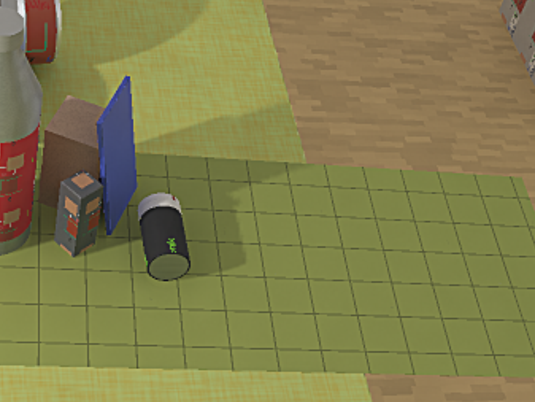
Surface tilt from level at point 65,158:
90 deg
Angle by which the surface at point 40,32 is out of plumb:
17 deg
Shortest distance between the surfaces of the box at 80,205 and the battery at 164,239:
0.034 meters
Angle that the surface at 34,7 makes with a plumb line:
46 deg
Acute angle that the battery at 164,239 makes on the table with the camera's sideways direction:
79 deg
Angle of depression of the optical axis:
44 deg
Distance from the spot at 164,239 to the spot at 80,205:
0.069 meters
